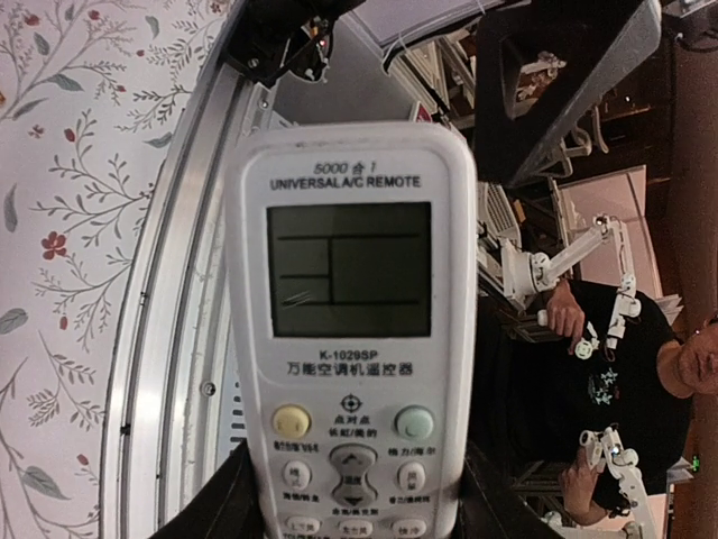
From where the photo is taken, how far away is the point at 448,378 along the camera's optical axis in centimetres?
7.0

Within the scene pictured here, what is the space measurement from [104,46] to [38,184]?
0.131m

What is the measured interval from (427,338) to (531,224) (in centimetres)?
351.2

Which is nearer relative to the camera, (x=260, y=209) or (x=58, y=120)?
(x=260, y=209)

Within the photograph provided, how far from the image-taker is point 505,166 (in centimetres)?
9.6

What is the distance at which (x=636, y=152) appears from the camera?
4.007 meters

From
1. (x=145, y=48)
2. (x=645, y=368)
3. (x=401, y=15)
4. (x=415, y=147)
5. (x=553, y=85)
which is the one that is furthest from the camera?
(x=645, y=368)

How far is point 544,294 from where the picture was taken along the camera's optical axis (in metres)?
0.891

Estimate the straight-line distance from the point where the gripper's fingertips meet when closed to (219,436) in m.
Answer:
0.213

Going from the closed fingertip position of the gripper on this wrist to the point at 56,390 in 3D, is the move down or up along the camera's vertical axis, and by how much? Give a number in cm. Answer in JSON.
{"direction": "down", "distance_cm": 2.4}

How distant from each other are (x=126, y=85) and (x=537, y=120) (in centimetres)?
29.6

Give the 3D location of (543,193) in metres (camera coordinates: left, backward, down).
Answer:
(-1.658, -3.069, -0.618)

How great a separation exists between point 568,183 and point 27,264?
375.9 cm

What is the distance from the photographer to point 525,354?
89.8 cm

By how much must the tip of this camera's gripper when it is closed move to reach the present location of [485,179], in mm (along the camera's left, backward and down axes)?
(-36, -8, -76)

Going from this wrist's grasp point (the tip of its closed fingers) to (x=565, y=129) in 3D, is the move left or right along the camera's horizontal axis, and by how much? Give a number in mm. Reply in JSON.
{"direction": "right", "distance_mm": 56}

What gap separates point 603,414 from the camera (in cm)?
69.7

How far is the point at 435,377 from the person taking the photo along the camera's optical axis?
7.0 centimetres

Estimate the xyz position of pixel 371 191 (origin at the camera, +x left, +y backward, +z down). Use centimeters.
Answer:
(-0.3, -6.8, -1.3)

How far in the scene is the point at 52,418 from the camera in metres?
0.169

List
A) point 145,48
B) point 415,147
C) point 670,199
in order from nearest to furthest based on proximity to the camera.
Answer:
point 415,147 → point 145,48 → point 670,199

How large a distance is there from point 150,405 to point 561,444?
882 mm

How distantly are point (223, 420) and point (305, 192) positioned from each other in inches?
10.14

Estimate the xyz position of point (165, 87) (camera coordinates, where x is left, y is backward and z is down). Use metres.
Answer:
(0.162, -0.275, -0.150)

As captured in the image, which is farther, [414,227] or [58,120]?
[58,120]

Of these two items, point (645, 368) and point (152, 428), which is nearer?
point (152, 428)

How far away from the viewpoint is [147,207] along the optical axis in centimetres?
25.1
